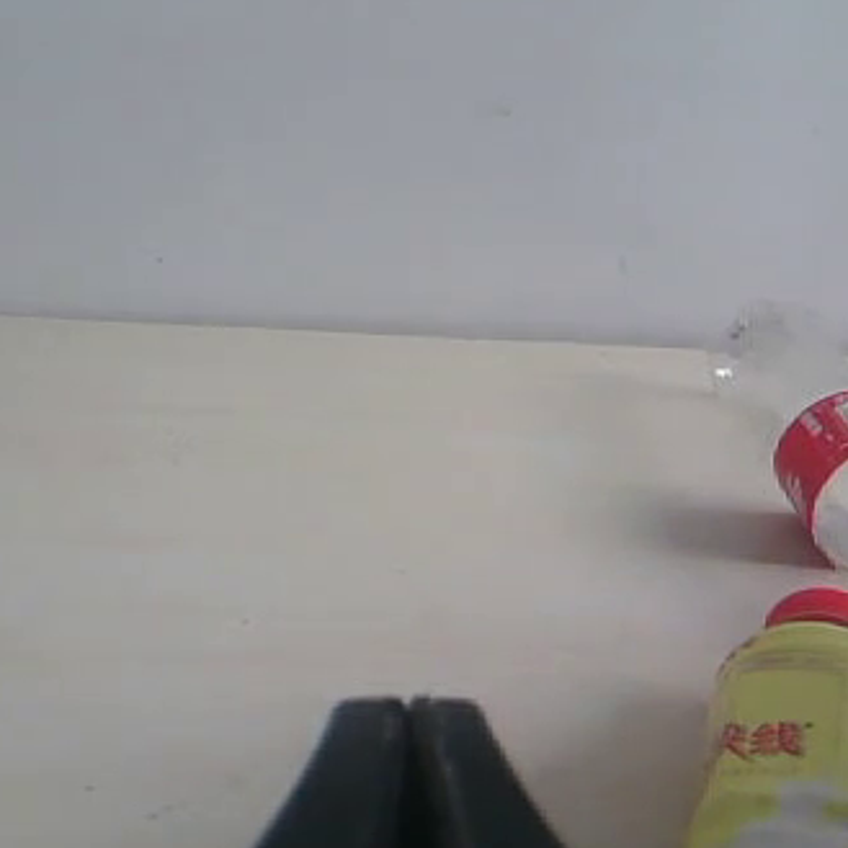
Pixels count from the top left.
- Is the bottle @ column 808, row 841 to your left, gripper-wise?
- nope
- How far must you still advance to be level with the bottle @ column 808, row 841? Reply in plain English.
- About 0.158 meters along the axis.
